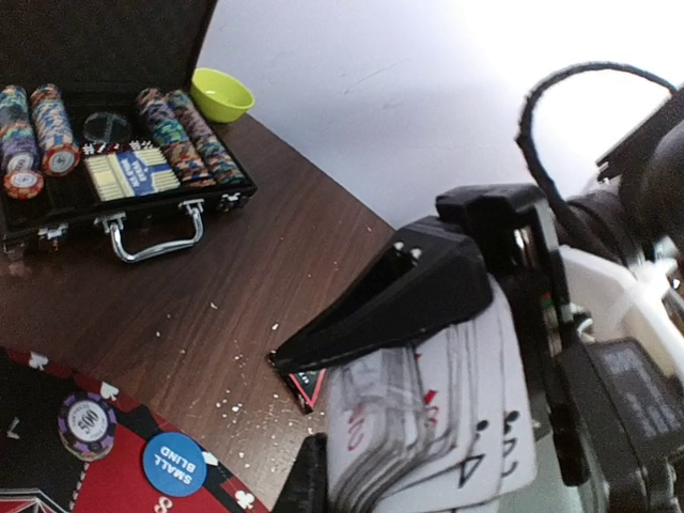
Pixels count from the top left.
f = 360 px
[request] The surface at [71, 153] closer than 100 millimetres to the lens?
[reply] no
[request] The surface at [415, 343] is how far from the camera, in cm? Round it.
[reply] 10 centimetres
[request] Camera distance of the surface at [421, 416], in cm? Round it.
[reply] 7 centimetres
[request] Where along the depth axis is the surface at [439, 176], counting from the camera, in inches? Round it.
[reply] 26 inches
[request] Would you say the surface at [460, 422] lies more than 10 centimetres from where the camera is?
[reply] no
